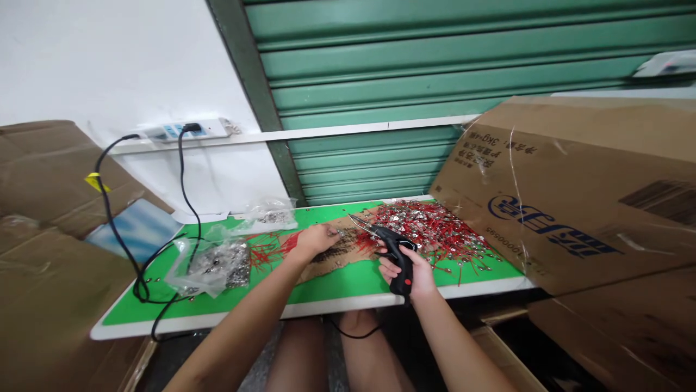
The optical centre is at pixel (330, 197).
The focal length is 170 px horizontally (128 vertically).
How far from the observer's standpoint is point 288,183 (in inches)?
22.89

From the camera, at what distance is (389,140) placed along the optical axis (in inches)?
20.15

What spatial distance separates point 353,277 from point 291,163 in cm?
44.0

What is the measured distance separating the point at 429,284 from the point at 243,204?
0.64 meters

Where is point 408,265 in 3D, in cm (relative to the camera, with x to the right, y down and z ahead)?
(16.2, 18.9, 35.4)

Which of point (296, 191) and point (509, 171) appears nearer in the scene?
point (509, 171)

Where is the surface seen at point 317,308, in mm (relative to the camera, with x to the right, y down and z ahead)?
(-28, 304, 350)

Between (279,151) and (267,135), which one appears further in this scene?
(279,151)

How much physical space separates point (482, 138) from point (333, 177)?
42.8cm

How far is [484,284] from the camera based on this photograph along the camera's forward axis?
365mm

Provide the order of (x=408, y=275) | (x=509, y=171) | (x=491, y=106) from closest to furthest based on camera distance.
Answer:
1. (x=408, y=275)
2. (x=509, y=171)
3. (x=491, y=106)

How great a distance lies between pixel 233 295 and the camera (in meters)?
0.39

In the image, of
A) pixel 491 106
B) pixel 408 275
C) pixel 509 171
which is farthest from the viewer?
pixel 491 106

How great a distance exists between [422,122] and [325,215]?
18.24 inches

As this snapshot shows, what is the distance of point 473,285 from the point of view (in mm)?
365

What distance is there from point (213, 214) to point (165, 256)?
8.55 inches

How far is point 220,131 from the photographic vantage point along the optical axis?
404mm

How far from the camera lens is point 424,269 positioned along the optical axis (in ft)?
1.11

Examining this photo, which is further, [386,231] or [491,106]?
[491,106]

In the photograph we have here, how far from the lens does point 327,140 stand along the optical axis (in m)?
0.49

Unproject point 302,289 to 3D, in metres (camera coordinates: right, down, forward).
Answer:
(-0.062, 0.273, 0.379)

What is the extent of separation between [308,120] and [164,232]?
662 millimetres

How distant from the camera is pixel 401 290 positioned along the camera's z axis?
1.030ft
